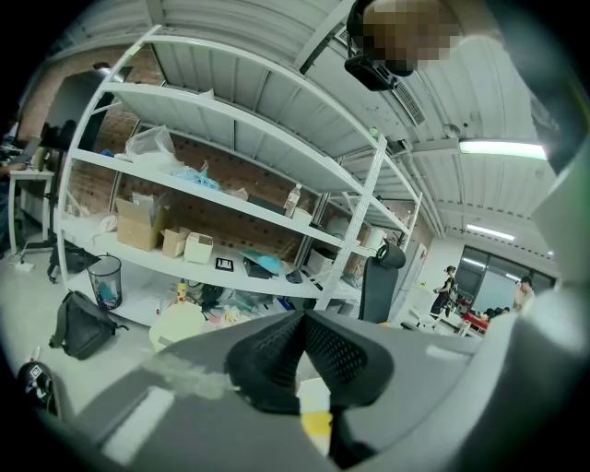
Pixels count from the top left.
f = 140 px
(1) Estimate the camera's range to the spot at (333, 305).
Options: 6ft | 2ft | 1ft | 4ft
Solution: 4ft
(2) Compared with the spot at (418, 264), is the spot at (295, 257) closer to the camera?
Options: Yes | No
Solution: Yes
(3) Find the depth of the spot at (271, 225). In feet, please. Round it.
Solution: 4ft
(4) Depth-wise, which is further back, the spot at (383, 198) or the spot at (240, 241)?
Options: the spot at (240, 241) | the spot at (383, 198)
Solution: the spot at (383, 198)
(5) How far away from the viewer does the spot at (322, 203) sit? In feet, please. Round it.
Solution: 5ft
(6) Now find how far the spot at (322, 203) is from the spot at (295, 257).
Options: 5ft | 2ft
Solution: 2ft
